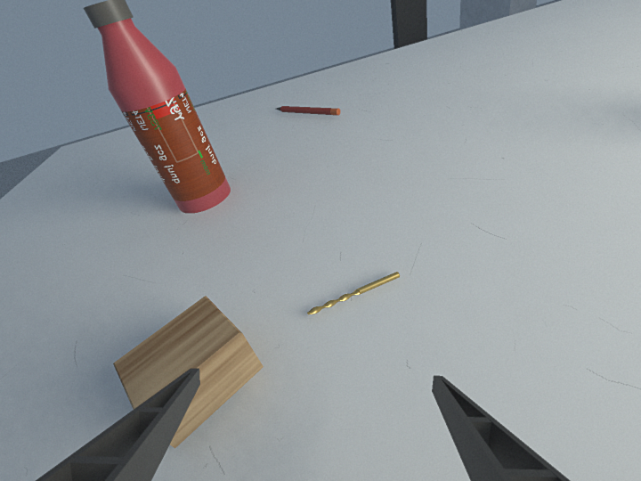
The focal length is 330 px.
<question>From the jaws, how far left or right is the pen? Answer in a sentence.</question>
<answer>The side offset from the fingertips to the pen works out to 1.6 centimeters left.</answer>
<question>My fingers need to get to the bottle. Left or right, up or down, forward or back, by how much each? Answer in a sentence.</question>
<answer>Measured from the fingertips in the gripper frame, the bottle lies 13.3 centimeters left, 11.8 centimeters up and 19.0 centimeters forward.</answer>
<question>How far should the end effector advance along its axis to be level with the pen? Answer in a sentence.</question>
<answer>The axial distance from the jaws to the pen is 41.1 centimeters.</answer>
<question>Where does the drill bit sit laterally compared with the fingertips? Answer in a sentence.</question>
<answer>Centering the tool tip on the drill bit calls for a sideways translation of 2.3 centimeters right.</answer>
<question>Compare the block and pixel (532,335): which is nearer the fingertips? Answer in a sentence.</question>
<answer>Among the block and pixel (532,335), the end effector's fingertips are closer to the block.</answer>
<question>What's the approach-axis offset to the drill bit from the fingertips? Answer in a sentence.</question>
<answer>Depth-wise, along the approach, the drill bit lies in front of the fingers by 9.7 centimeters.</answer>
